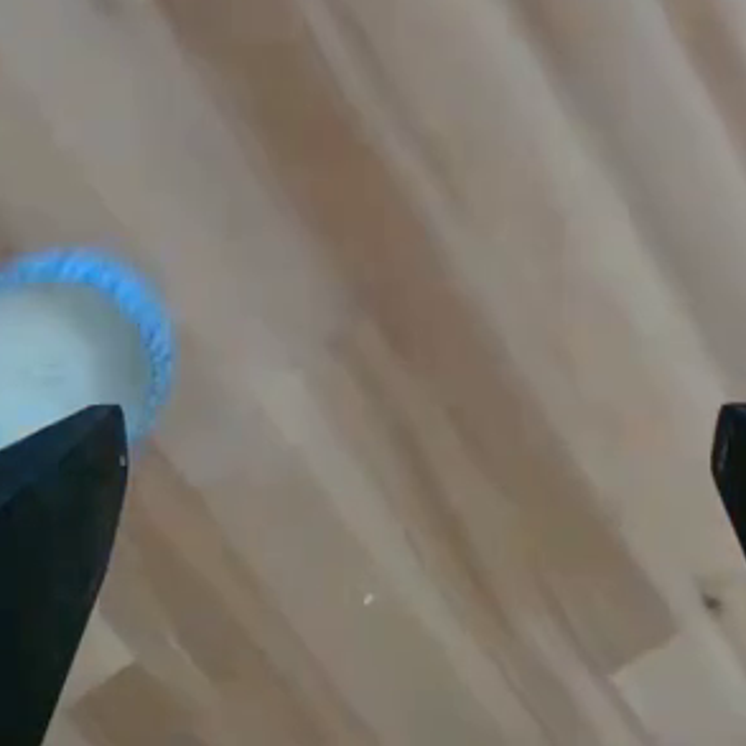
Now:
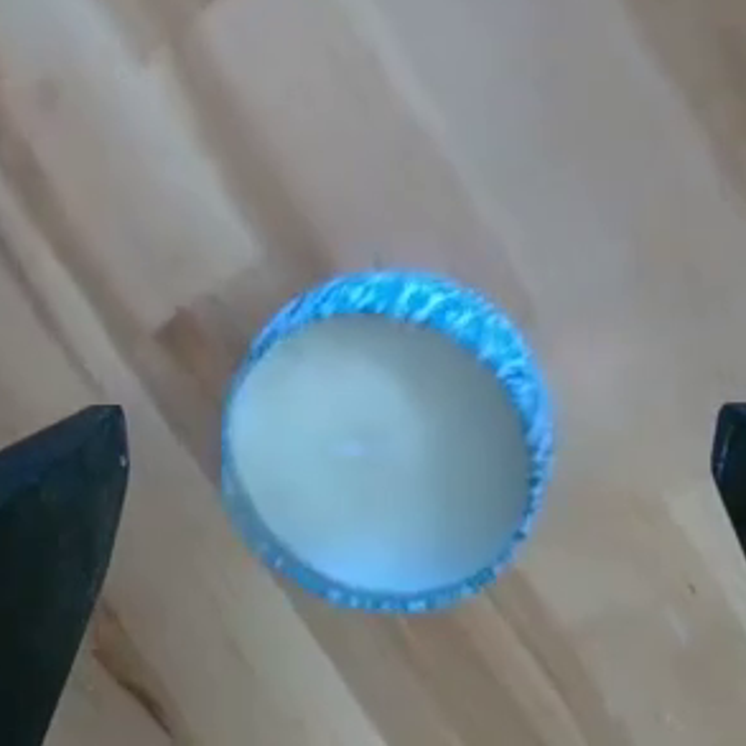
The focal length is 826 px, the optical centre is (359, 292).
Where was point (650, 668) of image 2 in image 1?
[256, 506]
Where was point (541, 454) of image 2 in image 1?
[160, 358]
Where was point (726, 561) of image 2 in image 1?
[295, 428]
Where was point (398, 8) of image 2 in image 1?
[57, 78]
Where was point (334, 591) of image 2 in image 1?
hidden
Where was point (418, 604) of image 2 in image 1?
hidden
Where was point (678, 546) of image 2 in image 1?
[265, 422]
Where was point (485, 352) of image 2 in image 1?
[121, 297]
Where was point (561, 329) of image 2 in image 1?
[180, 287]
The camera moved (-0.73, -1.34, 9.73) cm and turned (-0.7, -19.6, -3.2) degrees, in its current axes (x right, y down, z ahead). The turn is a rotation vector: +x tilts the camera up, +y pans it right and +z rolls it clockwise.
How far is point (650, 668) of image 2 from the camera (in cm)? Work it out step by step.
Match in image 1: (256, 506)
Lens distortion: small
Corrected for the turn = (256, 506) rotated by (0.7, 19.6, 3.2) degrees = (530, 500)
Disparity in y = 500 - 668 = -168 px
Pixels from centre = 500 - 292 = 208 px
Depth = (focal length · move down - pixels from centre · move ahead) / disparity = (826 · (-1.34) - 208 · 9.73) / (-168) = (-1106.84 - 2023.84) / (-168) = -3130.68 / (-168) = 18.6 cm
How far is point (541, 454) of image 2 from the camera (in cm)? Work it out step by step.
Match in image 1: (160, 358)
Lens distortion: small
Corrected for the turn = (160, 358) rotated by (0.7, 19.6, 3.2) degrees = (444, 343)
Disparity in y = 343 - 454 = -111 px
Pixels from centre = 343 - 292 = 51 px
Depth = (focal length · move down - pixels from centre · move ahead) / disparity = (826 · (-1.34) - 51 · 9.73) / (-111) = (-1106.84 - 496.23) / (-111) = -1603.07 / (-111) = 14.4 cm
